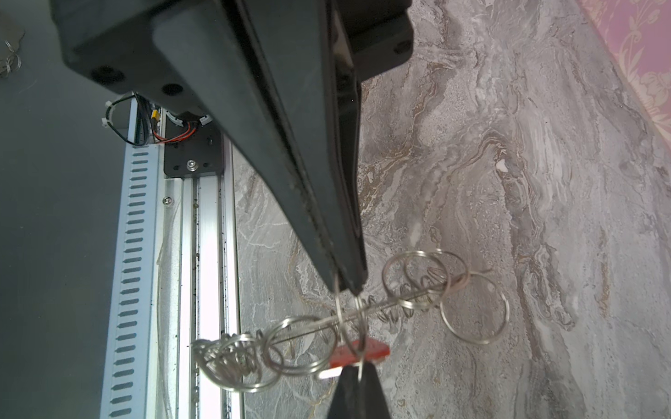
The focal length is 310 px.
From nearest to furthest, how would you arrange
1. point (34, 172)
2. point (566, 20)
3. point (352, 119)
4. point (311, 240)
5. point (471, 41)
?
point (311, 240)
point (352, 119)
point (34, 172)
point (471, 41)
point (566, 20)

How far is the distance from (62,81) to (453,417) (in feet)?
2.09

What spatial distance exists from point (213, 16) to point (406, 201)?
1.206 ft

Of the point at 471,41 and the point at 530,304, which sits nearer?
the point at 530,304

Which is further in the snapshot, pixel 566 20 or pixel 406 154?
pixel 566 20

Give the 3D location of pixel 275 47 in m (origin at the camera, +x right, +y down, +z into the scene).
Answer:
(-0.014, -0.037, 0.077)

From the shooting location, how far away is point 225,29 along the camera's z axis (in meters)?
0.08

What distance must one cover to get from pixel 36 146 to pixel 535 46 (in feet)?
2.60

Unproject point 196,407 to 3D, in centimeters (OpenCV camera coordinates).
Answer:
(-13.9, 18.7, 32.6)

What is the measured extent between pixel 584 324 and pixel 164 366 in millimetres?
493

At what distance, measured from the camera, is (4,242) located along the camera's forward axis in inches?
14.47

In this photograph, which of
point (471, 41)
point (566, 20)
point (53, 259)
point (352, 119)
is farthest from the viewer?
point (566, 20)

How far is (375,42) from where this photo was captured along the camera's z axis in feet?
0.39

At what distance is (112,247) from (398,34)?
0.39 metres

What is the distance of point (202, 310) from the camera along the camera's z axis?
0.36 metres

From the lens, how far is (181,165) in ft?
1.34

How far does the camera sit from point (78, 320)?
345mm

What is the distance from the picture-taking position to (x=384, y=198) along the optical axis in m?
0.42

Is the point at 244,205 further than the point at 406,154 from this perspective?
No

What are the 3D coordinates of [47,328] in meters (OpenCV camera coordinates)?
(-0.294, 0.113, 0.341)

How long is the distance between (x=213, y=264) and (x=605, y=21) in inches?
33.37

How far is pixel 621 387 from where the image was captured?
0.35 meters

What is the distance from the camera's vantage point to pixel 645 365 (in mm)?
361
